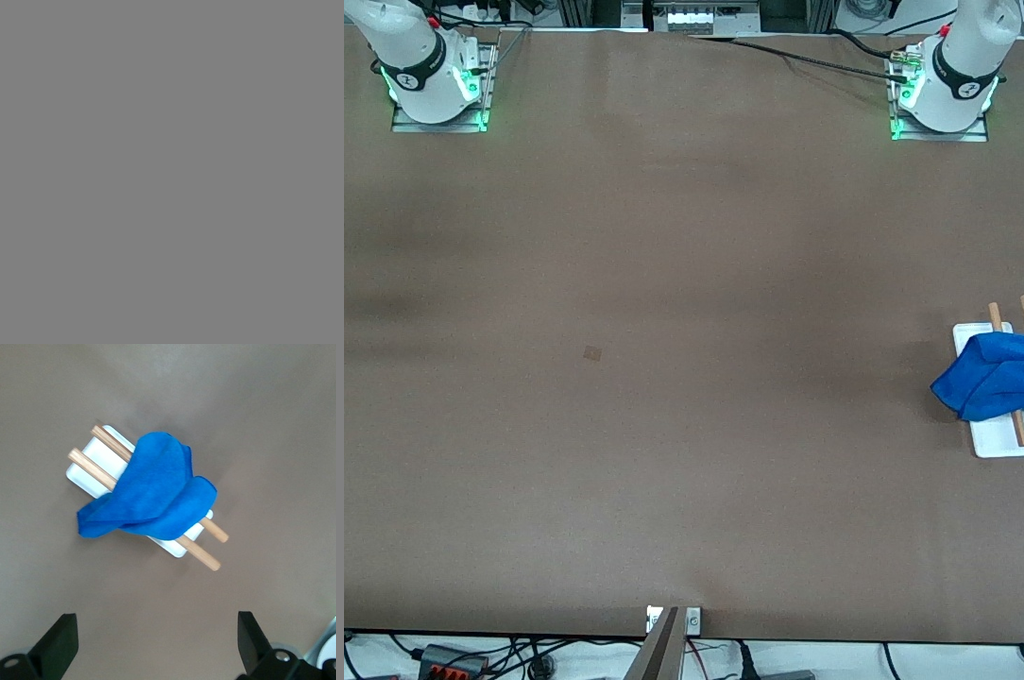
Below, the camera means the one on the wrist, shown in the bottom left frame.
the towel at (x=149, y=489) horizontal offset from tool tip: Left 0.02m.
the towel at (x=149, y=489) forward offset from the jaw tips along the approach axis: 0.16m.
